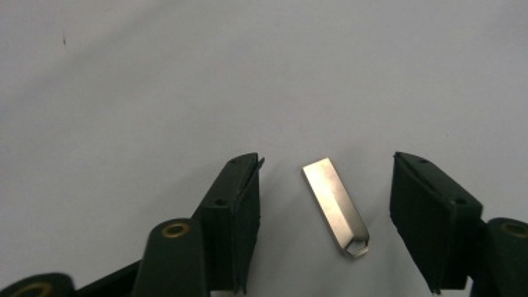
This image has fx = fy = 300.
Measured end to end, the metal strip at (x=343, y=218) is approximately 39 millimetres.
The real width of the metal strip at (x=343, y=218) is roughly 12 millimetres.
